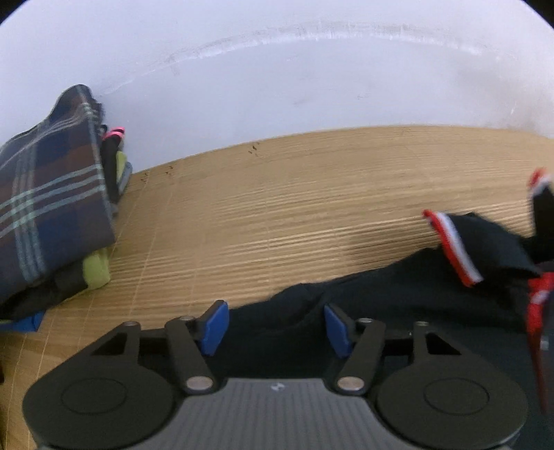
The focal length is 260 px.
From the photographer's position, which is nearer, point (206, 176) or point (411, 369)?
point (411, 369)

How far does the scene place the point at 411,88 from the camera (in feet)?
1.004

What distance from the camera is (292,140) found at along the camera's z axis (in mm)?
353

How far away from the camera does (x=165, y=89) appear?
301mm

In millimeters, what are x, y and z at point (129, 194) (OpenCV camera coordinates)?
(-219, -77, 333)

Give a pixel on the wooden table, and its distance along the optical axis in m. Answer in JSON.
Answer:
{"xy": [312, 208], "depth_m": 0.247}

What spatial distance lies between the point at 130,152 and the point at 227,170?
7.56 inches

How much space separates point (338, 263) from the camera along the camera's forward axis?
199 millimetres

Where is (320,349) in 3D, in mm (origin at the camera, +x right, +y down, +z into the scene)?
(27, 65, 151)

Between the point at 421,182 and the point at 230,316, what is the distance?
0.240m

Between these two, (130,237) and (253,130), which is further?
(253,130)

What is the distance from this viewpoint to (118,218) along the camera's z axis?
0.970 ft

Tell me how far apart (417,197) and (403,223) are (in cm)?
4.6

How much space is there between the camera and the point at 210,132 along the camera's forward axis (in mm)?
356

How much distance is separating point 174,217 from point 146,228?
3.7 centimetres

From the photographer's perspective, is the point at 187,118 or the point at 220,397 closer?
the point at 220,397

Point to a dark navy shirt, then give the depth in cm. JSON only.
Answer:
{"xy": [398, 298], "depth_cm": 16.3}

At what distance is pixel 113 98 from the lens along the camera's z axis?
0.963 feet

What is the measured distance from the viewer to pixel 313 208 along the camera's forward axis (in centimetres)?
24.7
